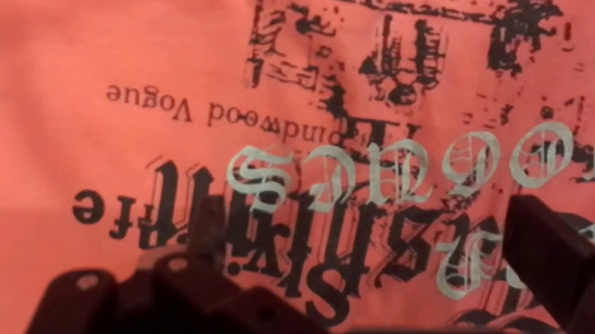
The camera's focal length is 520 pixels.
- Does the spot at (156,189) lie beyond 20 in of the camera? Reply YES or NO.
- NO
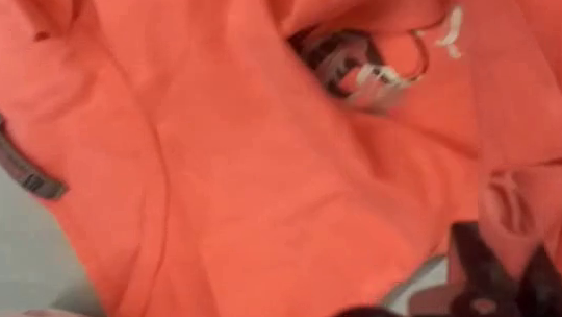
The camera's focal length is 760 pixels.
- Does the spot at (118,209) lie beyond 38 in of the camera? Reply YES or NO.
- NO
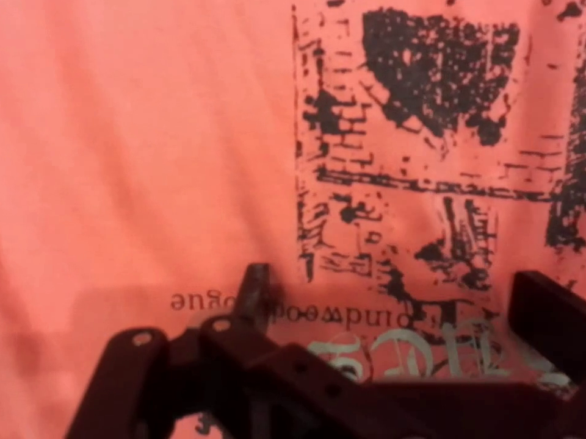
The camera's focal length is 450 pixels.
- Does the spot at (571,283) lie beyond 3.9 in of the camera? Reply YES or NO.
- YES
